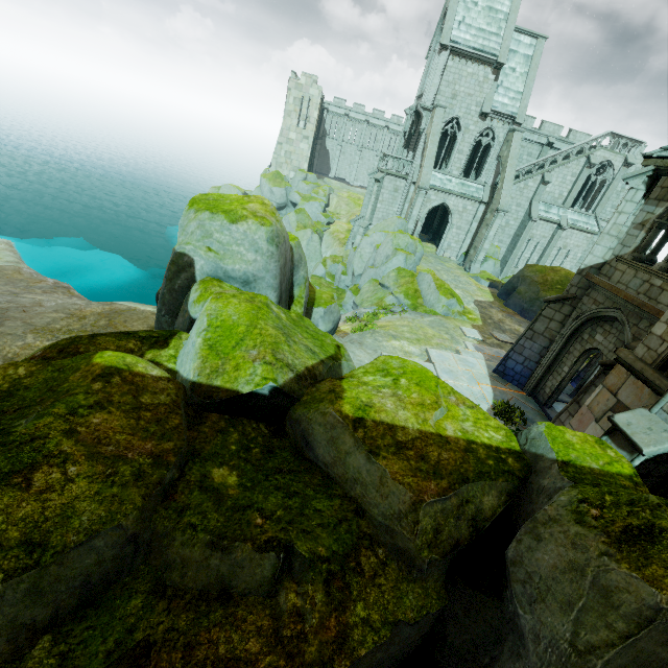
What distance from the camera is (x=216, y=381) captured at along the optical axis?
161 inches

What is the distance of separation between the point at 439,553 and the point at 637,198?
485 inches

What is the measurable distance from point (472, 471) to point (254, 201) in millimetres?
6976

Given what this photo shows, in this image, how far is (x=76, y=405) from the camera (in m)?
3.24

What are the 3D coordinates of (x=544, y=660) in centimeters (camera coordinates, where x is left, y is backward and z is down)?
(-169, -269, 262)

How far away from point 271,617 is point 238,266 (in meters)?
6.12

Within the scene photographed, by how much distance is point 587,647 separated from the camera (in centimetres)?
254

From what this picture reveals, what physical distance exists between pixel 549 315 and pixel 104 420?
44.7ft

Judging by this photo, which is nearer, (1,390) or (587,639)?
(587,639)

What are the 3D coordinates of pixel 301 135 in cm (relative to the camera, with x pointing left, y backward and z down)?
(489, -4966, -2956)

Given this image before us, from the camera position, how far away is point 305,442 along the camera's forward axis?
13.2 feet

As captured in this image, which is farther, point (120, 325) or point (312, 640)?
point (120, 325)

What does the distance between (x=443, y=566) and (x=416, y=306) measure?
18.0m

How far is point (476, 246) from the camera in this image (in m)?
30.2

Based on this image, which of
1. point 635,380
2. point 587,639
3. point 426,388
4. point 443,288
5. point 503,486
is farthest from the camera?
point 443,288

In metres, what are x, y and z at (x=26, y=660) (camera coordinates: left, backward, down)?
(2.10, -2.28, 2.22)

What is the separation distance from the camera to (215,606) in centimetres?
276

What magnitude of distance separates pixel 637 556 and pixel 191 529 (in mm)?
3629

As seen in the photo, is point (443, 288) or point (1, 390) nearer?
point (1, 390)

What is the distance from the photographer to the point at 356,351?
42.9 ft

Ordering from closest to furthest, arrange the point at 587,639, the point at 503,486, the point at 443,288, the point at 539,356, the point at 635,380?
the point at 587,639, the point at 503,486, the point at 635,380, the point at 539,356, the point at 443,288

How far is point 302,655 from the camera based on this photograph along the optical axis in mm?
2500

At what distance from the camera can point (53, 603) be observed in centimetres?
240
